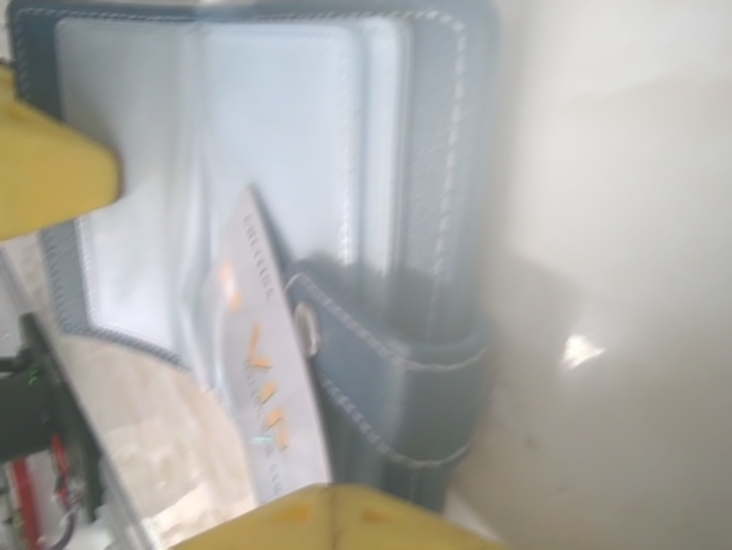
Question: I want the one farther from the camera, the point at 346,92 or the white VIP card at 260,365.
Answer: The white VIP card at 260,365

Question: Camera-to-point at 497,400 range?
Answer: 8.9 centimetres

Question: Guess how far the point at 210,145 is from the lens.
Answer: 13.1 centimetres

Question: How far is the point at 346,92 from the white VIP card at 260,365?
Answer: 6.0 centimetres

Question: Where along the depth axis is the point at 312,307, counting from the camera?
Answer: 9.8 centimetres

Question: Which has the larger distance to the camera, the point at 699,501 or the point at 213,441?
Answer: The point at 213,441

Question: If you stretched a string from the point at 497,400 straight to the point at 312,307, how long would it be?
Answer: 3.4 centimetres

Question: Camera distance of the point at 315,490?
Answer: 8.5 centimetres

